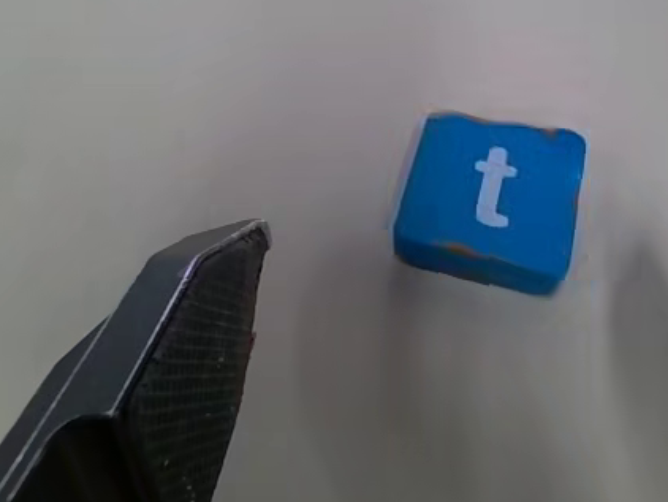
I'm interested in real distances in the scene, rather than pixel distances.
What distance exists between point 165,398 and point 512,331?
0.063 metres

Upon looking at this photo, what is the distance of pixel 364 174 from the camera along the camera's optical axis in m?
0.125

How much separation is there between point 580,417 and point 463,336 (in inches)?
0.89

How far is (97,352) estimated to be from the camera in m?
0.066

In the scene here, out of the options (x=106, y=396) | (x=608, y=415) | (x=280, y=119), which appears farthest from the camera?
(x=280, y=119)

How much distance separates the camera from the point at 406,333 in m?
0.109

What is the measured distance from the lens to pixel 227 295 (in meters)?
0.085

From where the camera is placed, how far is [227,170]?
127 mm

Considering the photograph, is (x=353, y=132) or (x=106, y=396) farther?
(x=353, y=132)

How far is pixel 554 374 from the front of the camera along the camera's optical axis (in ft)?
0.340

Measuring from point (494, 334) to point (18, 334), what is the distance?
82 mm

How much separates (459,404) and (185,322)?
0.167ft

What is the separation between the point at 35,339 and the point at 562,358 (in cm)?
9.0

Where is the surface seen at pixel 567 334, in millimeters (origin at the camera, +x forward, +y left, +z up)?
(107, -41, -15)

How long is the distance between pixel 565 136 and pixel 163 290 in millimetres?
78

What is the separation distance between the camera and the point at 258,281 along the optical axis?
0.114 meters

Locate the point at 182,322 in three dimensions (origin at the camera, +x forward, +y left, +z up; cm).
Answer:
(7.1, 1.7, -0.8)

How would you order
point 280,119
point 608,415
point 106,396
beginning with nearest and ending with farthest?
point 106,396 < point 608,415 < point 280,119

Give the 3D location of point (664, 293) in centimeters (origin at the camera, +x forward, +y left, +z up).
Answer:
(10.9, -5.9, -0.8)

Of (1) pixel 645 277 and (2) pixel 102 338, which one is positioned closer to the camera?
(2) pixel 102 338

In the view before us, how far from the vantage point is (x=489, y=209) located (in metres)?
0.107

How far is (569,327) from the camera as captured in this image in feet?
0.352

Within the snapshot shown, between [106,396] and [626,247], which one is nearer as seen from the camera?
[106,396]
